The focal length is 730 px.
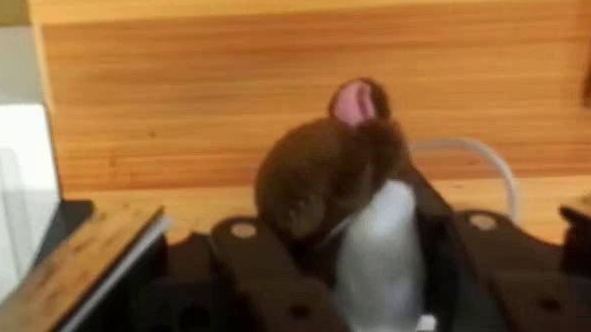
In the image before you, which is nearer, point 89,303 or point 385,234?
point 89,303

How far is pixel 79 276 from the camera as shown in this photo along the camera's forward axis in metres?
0.11

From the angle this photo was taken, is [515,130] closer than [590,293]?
No

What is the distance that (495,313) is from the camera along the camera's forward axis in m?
0.10

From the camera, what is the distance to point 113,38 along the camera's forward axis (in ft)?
0.72

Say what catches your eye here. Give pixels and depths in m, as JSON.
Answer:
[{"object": "brown plush toy", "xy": [312, 169], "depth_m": 0.139}]

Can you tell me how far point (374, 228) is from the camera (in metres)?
0.13

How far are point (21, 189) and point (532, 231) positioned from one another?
6.78 inches

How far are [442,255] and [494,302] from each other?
2.5 cm

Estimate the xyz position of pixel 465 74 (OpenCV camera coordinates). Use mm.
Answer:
(52, -28, 228)

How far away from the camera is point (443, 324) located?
124mm

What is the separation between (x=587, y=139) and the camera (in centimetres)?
23.9

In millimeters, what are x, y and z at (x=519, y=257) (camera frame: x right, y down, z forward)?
(36, 15, 123)

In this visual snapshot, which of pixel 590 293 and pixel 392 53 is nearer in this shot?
pixel 590 293

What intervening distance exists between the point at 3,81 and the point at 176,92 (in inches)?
2.65

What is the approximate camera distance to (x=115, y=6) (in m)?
0.22

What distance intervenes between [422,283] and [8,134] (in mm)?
158

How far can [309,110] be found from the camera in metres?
0.23
